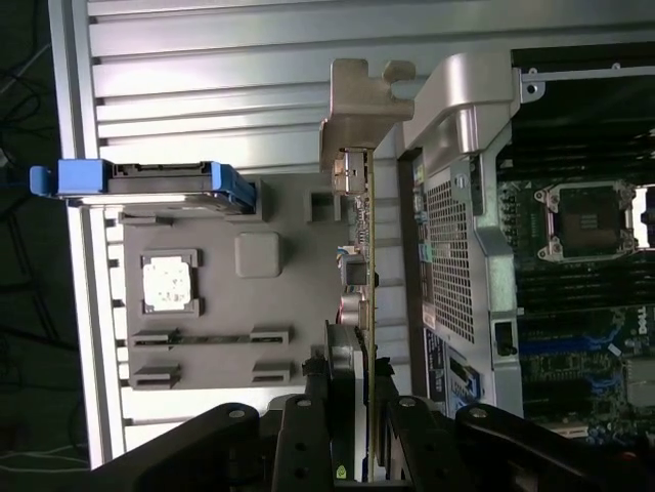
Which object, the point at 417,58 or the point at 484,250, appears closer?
the point at 484,250

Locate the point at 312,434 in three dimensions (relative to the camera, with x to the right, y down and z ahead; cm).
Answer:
(-0.3, 4.1, 9.1)

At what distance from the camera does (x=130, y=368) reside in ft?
1.289

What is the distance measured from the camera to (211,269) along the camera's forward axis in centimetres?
39.2

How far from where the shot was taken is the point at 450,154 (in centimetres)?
27.4

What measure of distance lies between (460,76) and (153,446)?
0.772 feet

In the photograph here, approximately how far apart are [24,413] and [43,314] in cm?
32.4

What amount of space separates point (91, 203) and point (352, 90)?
0.205 m

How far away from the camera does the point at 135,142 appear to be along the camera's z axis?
1.306ft

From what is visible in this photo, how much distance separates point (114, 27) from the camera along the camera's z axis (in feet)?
1.293

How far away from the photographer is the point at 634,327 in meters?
0.389

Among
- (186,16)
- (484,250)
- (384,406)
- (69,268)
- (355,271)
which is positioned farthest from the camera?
(69,268)

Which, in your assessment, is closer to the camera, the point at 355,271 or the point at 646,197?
the point at 355,271

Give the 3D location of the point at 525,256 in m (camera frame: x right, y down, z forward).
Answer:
(0.191, 0.005, 0.384)

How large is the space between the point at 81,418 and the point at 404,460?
1.464 meters

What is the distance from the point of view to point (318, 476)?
2.93 inches

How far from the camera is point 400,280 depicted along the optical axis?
0.400m

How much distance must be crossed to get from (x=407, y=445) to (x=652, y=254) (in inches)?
16.78

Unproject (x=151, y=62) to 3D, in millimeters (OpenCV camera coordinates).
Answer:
(-172, -187, 395)

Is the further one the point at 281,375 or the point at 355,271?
the point at 281,375

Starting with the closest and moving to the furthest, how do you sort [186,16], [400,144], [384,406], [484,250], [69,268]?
[384,406], [484,250], [400,144], [186,16], [69,268]

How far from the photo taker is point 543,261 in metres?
0.384

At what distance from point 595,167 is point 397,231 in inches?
7.77
